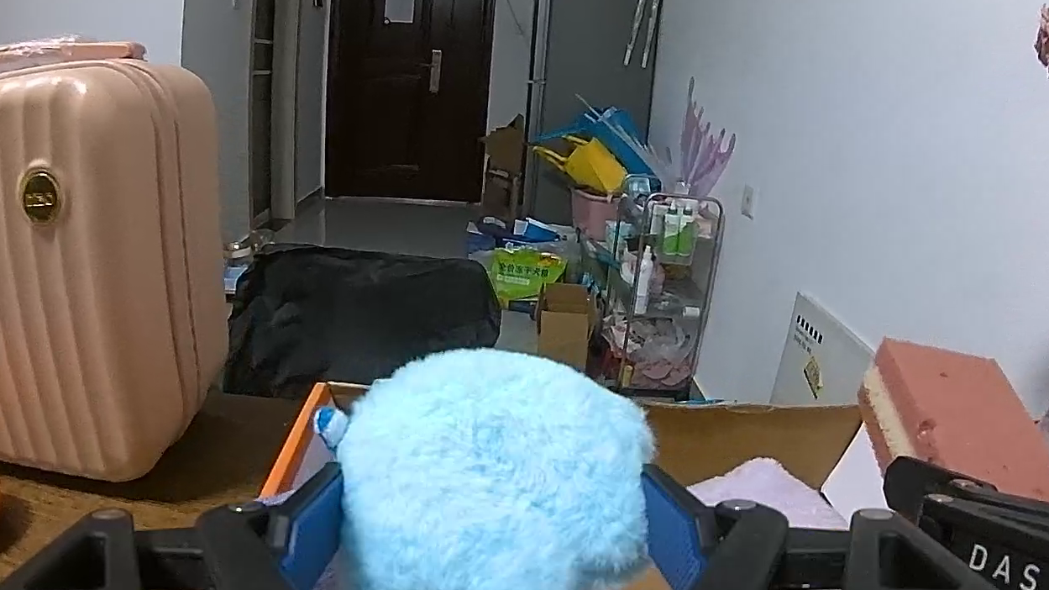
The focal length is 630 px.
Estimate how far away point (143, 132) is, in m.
0.259
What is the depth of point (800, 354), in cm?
125.1
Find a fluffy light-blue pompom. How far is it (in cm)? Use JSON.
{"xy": [491, 472], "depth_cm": 13.3}
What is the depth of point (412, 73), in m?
4.206
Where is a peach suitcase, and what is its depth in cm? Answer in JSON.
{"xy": [25, 249], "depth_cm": 24.3}
